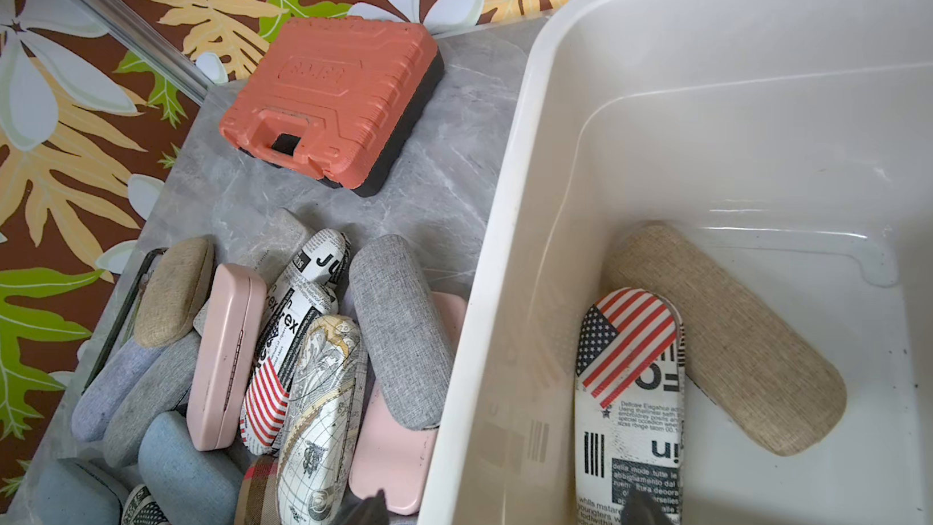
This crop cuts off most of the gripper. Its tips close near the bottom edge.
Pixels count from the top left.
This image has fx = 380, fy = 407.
**Question:** Give the lateral move that would center the gripper on the flag case located at (629, 419). Reply in plain English.
**Answer:** Close to 8 cm right.

**Question:** Which side would I find the tan case located at (732, 338) on relative to my fingers, left or right? Reply in plain English.
**Answer:** Should be right.

**Question:** Along the tool's pointing axis, how far past the tip is the tan case located at (732, 338)? Reply in plain English.
**Answer:** Approx. 14 cm.

**Question:** How far does the arm still need to advance before the fingertips are even with the flag case located at (629, 419)? Reply in plain English.
**Answer:** 11 cm ahead.

